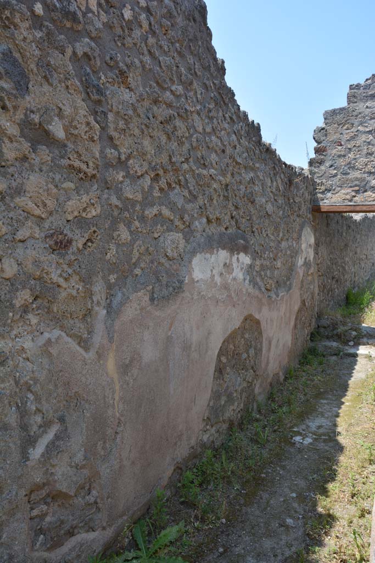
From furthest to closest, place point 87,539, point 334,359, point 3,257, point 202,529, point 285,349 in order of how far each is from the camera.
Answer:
point 334,359 > point 285,349 > point 202,529 > point 87,539 > point 3,257

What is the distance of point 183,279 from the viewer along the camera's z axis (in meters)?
2.34

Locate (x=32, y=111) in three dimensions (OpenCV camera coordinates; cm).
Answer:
(-51, -56, 147)

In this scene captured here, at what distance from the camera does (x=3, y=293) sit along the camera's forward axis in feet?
4.58

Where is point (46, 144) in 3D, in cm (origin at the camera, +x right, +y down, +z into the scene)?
(-48, -47, 153)

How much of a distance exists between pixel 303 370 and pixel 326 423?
4.21 ft

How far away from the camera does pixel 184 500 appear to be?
2.29 meters

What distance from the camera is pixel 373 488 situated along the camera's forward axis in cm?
244

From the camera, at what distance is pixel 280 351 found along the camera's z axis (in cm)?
419

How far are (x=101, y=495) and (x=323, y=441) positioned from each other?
1.88 m

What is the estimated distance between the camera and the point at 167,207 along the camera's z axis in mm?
2207

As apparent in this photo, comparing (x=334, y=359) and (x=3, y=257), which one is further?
(x=334, y=359)

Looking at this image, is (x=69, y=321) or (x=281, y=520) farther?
(x=281, y=520)

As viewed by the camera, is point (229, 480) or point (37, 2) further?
point (229, 480)

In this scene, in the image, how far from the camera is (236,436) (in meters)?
2.94

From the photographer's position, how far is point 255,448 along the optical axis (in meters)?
2.88

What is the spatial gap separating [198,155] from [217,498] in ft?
6.04

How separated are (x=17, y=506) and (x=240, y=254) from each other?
2.08 metres

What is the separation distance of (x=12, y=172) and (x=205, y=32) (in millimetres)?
1737

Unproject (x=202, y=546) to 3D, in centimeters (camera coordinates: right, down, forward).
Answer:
(7, 118, 201)

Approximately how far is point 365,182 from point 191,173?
4.15 metres

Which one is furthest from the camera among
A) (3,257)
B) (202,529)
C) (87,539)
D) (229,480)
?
(229,480)

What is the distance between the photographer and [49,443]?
5.07 ft
